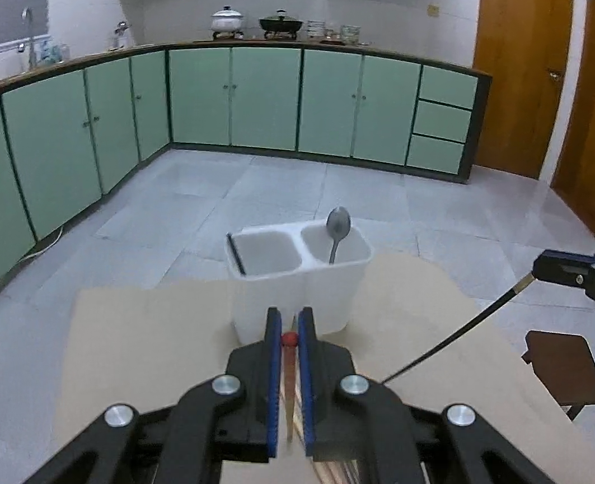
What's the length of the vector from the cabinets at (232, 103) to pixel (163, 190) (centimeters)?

77

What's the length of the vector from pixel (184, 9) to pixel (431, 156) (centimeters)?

224

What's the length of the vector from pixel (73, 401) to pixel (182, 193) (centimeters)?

160

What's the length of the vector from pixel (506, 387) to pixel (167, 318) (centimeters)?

44

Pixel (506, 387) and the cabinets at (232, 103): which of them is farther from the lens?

cabinets at (232, 103)

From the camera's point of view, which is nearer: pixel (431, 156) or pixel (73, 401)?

pixel (73, 401)

